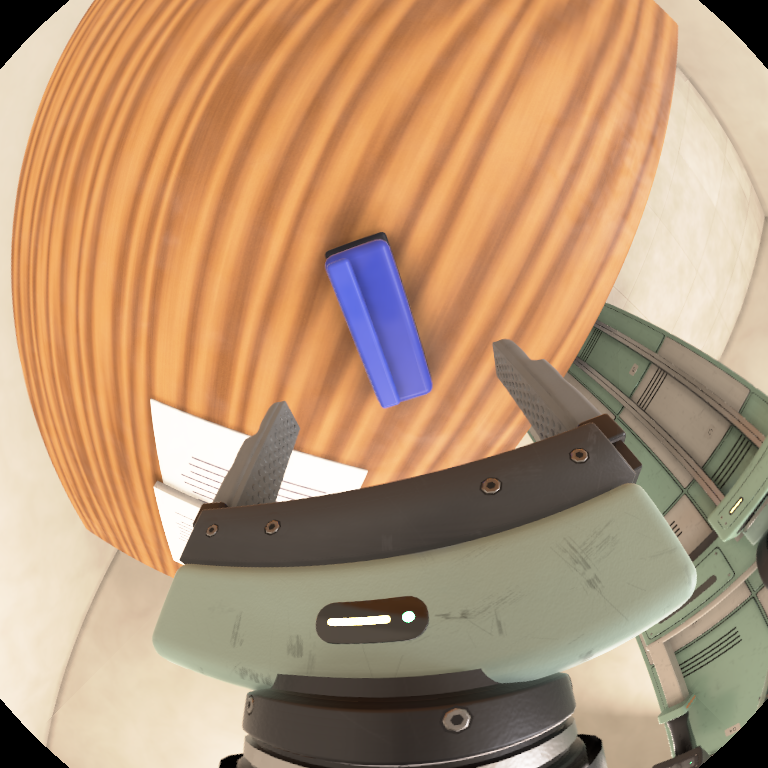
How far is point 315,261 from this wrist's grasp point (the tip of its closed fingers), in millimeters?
157

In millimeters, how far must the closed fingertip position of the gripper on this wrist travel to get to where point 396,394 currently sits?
101

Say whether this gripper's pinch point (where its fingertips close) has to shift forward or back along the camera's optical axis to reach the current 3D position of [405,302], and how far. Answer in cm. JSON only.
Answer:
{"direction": "forward", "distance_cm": 7.4}

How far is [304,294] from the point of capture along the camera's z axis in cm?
25.8

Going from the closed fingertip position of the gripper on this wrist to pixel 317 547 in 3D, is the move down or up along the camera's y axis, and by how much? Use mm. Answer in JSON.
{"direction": "down", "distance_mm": 32}

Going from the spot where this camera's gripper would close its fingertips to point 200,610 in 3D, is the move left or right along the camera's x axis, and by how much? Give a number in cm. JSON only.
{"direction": "left", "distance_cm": 4.2}

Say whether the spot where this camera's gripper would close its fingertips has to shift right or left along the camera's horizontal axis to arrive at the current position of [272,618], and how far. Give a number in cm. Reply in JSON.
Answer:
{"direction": "left", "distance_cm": 2.3}

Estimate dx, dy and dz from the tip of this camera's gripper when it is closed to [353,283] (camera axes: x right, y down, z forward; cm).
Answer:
(-2.5, -7.5, 5.5)

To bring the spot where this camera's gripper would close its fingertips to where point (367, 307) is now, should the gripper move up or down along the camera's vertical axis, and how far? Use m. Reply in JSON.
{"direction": "up", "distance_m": 0.061}

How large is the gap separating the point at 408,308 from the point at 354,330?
46 millimetres

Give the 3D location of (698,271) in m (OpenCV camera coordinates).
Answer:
(1.675, -0.599, 0.869)

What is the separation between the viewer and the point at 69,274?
216mm

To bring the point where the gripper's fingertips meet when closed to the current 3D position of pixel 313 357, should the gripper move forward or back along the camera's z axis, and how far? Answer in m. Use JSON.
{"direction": "forward", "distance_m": 0.135}

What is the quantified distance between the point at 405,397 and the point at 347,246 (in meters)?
0.140

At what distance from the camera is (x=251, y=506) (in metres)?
0.070

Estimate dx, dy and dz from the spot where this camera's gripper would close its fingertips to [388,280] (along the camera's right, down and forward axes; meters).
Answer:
(0.000, -0.080, 0.062)

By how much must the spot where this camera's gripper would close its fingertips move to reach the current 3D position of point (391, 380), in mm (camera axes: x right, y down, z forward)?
(3, -5, 94)

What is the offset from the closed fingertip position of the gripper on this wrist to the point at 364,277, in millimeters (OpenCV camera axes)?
(-18, -82, 61)

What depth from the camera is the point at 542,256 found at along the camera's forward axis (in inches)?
9.54
